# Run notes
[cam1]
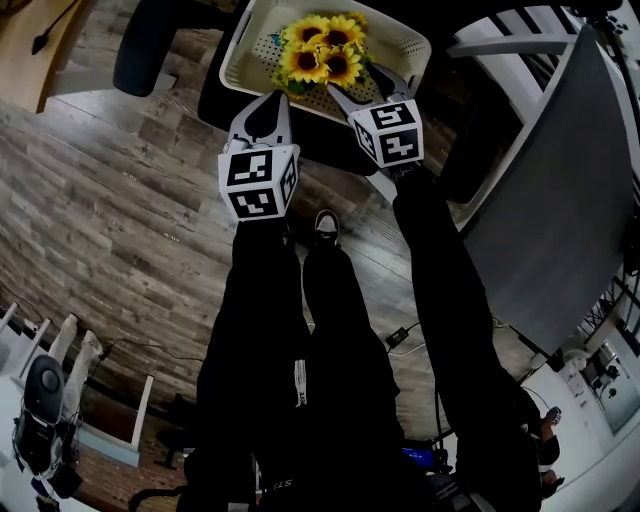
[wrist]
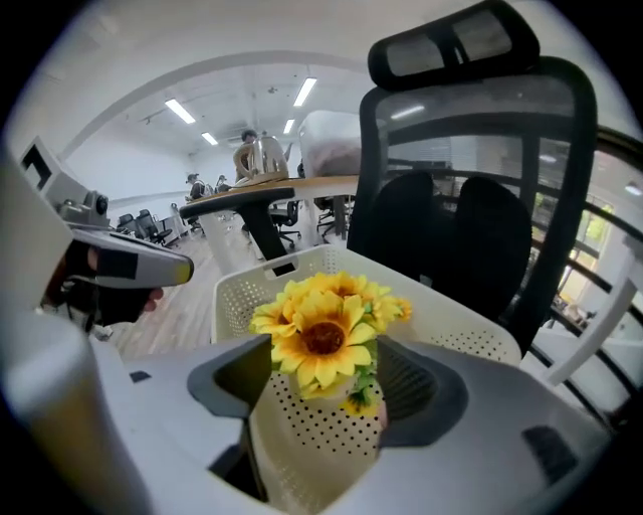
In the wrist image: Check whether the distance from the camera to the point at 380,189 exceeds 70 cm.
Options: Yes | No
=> No
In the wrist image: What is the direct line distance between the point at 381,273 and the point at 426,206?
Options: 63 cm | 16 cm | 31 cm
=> 16 cm
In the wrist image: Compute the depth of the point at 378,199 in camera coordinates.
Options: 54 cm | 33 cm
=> 33 cm
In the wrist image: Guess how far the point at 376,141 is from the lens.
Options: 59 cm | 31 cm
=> 31 cm
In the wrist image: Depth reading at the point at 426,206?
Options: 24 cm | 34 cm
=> 24 cm
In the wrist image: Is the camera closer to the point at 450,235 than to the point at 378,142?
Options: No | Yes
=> Yes
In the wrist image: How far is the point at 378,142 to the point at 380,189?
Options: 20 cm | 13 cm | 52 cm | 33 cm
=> 13 cm
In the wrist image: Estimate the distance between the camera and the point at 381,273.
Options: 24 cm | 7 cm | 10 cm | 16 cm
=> 24 cm
